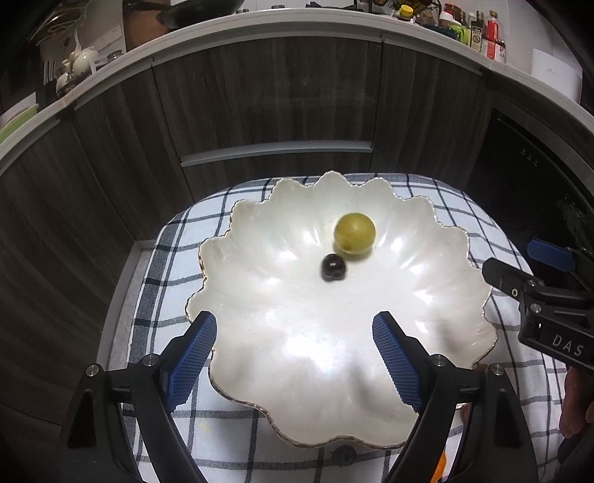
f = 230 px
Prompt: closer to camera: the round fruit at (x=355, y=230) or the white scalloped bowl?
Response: the white scalloped bowl

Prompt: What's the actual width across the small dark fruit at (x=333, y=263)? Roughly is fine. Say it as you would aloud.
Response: three centimetres

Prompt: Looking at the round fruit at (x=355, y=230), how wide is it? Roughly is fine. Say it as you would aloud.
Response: five centimetres

